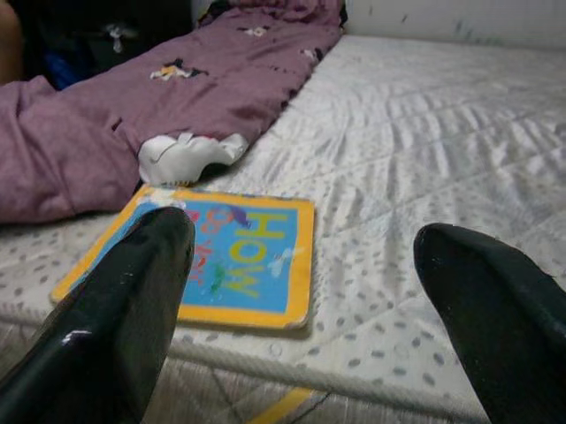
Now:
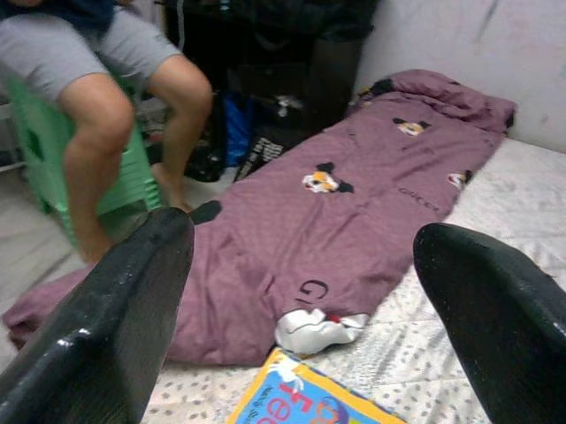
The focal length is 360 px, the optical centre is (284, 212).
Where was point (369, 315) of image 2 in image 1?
[248, 143]
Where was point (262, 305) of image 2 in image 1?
[109, 137]
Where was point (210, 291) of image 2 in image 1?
[28, 127]
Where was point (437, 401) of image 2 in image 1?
[335, 184]
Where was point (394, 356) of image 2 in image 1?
[284, 167]
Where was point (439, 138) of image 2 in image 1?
[285, 33]
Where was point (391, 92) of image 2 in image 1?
[230, 10]
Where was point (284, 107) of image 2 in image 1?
[117, 39]
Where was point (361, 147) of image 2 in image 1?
[208, 47]
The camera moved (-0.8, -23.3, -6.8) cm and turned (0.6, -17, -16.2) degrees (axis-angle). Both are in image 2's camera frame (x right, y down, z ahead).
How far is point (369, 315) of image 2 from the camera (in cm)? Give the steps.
Same point in image 1: (248, 143)
Lens distortion: small
Without the rotation = (248, 143) rotated by (-0.6, 17, 16.2) degrees = (375, 153)
Shift in y = 153 - 315 = -162 px
Pixels from centre = 153 - 212 = -59 px
Depth = (focal length * move down - pixels from centre * move ahead) / shift = (360 * (-23.3) - (-59) * (-6.8)) / (-162) = (-8388 - 401.2) / (-162) = -8789.2 / (-162) = 54.3 cm
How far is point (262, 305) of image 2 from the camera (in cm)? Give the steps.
Same point in image 1: (109, 137)
Lens distortion: small
Without the rotation = (109, 137) rotated by (-0.6, 17, 16.2) degrees = (251, 119)
Shift in y = 119 - 305 = -186 px
Pixels from centre = 119 - 212 = -93 px
Depth = (focal length * move down - pixels from centre * move ahead) / shift = (360 * (-23.3) - (-93) * (-6.8)) / (-186) = (-8388 - 632.4) / (-186) = -9020.4 / (-186) = 48.5 cm
